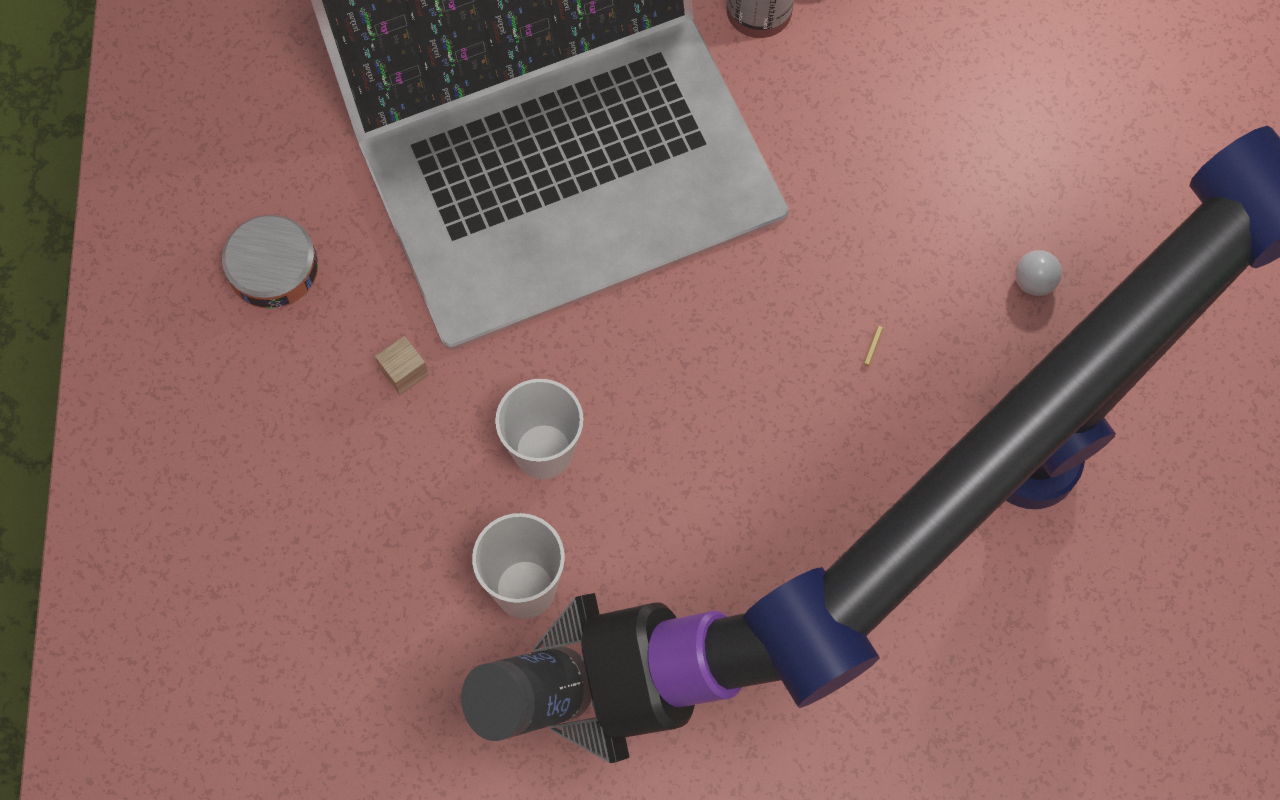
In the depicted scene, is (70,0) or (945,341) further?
(70,0)

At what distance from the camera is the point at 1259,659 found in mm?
1574

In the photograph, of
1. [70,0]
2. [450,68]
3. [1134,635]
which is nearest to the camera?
[1134,635]

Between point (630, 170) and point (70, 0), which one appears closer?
point (630, 170)

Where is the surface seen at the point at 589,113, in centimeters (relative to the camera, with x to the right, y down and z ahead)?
(-4.9, -27.8, 174.5)

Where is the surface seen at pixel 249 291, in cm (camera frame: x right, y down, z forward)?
(-35.9, -10.0, 165.4)

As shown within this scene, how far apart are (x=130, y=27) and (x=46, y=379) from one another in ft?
2.214

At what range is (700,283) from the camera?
66.78 inches

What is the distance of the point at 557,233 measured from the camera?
66.94 inches

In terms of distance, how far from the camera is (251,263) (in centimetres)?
166.3

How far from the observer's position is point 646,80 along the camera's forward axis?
5.765 ft

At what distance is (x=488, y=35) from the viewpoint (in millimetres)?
1691

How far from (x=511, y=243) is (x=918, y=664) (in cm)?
54.1

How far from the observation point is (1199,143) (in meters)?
1.751

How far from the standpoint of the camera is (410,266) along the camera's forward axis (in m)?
1.690

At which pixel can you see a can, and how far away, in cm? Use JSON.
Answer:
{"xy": [270, 261], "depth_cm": 166.3}

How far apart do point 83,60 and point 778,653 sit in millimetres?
1670

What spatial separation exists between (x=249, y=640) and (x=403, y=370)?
0.275m
